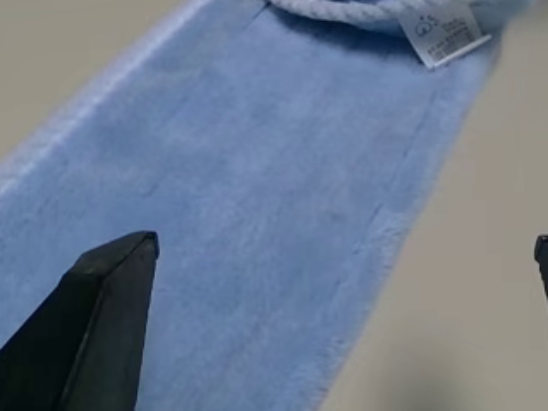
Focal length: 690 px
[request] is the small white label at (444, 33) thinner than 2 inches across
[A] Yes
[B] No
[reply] A
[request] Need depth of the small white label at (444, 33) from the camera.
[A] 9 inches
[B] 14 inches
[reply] A
